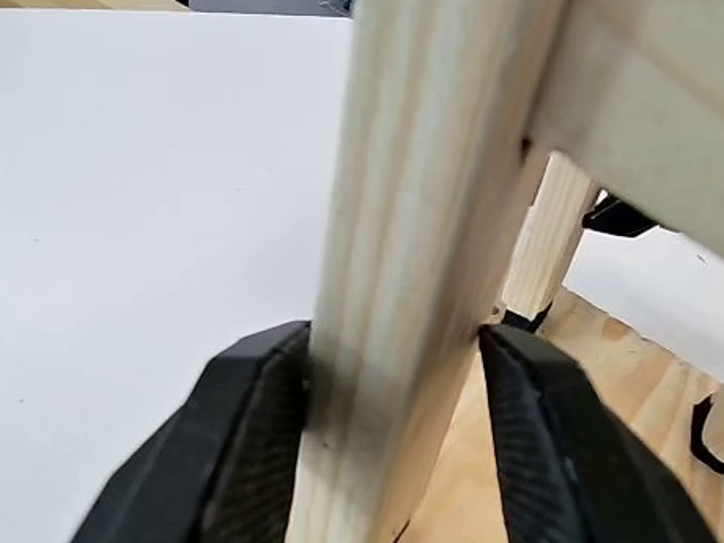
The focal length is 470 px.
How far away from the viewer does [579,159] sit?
6.9 cm

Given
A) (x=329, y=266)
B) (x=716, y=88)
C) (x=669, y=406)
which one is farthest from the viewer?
(x=669, y=406)

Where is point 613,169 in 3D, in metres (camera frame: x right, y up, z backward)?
(0.036, 0.015, -0.067)

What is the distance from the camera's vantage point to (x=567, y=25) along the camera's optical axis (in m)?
0.063

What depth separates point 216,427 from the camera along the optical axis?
62 mm

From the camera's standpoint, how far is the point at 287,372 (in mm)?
80

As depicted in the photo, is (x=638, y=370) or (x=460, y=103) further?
(x=638, y=370)

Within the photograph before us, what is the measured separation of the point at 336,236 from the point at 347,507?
2.33 inches

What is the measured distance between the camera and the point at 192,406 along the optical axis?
66 millimetres

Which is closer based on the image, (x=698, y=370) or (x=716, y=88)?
(x=716, y=88)

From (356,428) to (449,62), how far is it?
0.063 m

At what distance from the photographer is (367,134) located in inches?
2.73

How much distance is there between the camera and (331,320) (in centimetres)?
8.3

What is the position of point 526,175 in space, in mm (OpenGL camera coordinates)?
(28, 16, -80)

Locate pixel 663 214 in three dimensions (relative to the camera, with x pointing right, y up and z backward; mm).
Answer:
(43, 8, -66)

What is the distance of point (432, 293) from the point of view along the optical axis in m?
0.073

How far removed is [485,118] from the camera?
2.43 inches

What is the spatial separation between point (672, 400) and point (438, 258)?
228 mm

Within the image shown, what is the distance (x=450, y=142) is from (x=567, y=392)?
3.8 cm

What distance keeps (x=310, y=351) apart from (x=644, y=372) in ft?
0.738

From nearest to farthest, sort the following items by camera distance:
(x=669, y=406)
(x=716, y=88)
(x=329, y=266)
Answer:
1. (x=716, y=88)
2. (x=329, y=266)
3. (x=669, y=406)

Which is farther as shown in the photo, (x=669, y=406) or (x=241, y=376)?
(x=669, y=406)

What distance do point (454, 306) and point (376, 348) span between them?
15 millimetres
